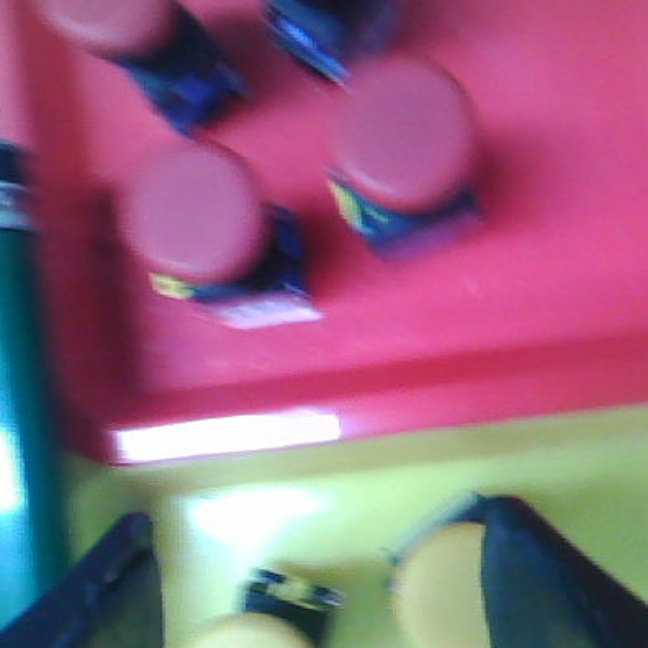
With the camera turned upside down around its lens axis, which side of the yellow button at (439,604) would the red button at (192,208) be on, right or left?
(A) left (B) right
(B)

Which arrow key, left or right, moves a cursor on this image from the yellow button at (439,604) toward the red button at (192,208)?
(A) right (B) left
(B)

